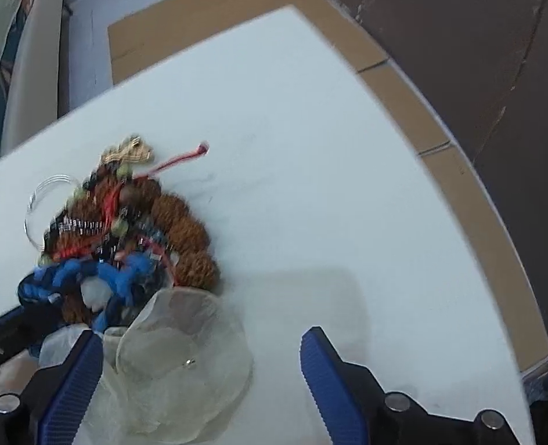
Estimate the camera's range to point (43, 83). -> ~73.1 cm.
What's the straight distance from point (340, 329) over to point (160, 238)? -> ~9.3 cm.
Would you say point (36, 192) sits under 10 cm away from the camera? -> No.
